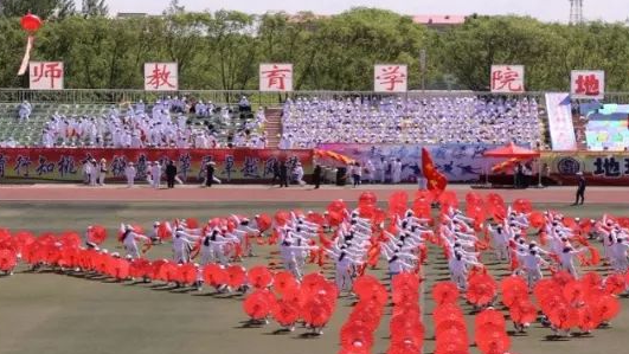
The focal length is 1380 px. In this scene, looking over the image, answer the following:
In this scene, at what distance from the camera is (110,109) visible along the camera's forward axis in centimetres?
7841

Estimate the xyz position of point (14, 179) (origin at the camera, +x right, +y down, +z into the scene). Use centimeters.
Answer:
(-1510, 9, 7166)

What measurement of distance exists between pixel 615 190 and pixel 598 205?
7.73m

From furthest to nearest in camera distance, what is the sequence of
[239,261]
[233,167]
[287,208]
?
[233,167]
[287,208]
[239,261]

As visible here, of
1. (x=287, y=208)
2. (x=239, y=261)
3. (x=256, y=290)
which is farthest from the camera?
(x=287, y=208)

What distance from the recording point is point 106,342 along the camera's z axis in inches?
1218

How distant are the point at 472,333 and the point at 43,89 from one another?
5305 cm

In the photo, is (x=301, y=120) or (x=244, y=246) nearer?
(x=244, y=246)

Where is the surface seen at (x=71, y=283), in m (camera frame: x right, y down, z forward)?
(-6.70, 2.94, 39.23)

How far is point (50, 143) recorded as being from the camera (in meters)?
74.1

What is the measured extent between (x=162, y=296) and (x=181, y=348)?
23.1 feet

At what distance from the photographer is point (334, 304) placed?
110 ft

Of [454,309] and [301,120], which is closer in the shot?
[454,309]

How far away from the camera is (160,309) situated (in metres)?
35.1

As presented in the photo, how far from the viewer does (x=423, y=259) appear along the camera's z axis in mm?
40221

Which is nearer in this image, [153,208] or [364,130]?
[153,208]

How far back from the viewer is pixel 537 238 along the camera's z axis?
45406 mm

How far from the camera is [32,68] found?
80.0m

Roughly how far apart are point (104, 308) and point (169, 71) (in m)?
45.4

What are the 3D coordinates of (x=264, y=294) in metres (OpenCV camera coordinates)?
(-1.16, 2.76, 33.01)

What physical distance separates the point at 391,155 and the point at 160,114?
14151mm

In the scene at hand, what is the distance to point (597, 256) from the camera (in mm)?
41364

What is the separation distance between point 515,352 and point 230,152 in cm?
4295
